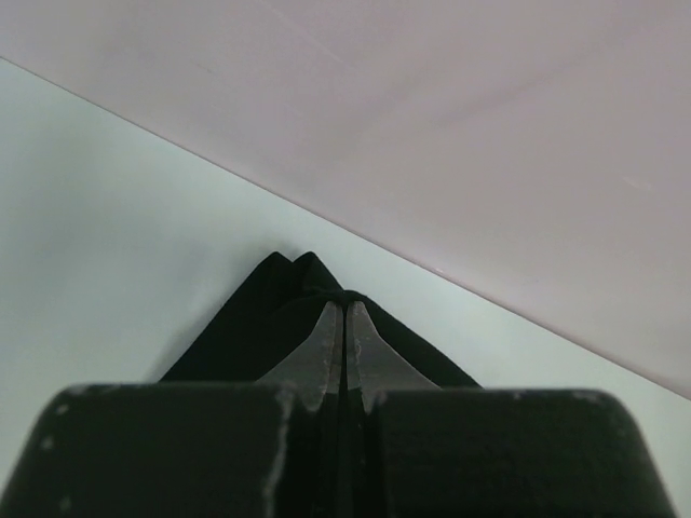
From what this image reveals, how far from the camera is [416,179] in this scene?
179 mm

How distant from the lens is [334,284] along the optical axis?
226 millimetres

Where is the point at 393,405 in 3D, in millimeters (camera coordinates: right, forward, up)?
(4, 34, -12)

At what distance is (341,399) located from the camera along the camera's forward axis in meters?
0.074

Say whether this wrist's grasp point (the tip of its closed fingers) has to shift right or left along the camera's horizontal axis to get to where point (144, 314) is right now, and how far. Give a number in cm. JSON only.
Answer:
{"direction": "left", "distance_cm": 8.1}

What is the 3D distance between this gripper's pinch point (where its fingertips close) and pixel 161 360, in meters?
0.082

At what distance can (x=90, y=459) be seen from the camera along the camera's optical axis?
31 mm

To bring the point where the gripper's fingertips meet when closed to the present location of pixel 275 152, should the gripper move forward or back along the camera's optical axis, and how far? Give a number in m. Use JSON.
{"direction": "forward", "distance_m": 0.033}

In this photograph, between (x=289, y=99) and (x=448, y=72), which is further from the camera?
(x=289, y=99)

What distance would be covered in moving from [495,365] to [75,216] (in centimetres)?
26.0

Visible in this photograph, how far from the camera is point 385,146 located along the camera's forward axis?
16.2 cm

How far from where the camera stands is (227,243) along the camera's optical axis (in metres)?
0.200

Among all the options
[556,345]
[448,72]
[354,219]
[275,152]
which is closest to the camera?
[448,72]

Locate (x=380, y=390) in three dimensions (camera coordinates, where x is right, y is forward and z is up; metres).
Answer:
(0.006, 0.076, -0.024)

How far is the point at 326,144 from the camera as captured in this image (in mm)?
169

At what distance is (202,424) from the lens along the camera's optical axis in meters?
0.033

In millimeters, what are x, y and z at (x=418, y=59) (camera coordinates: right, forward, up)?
(20, 121, 57)

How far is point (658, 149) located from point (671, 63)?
0.036 m

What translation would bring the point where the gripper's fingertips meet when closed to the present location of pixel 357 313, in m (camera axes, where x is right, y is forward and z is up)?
(0.005, -0.015, 0.000)

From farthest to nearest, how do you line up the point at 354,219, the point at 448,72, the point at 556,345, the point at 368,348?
the point at 556,345 > the point at 354,219 > the point at 448,72 > the point at 368,348

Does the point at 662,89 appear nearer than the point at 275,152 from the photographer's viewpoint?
Yes

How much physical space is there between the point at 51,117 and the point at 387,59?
0.451 feet

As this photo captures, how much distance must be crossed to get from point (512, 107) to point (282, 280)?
0.128 meters

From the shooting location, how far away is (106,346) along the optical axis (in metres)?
0.163

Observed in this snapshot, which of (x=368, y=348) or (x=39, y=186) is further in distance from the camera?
(x=39, y=186)

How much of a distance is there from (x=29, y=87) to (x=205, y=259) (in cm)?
9.4

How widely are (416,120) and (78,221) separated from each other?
0.446 feet
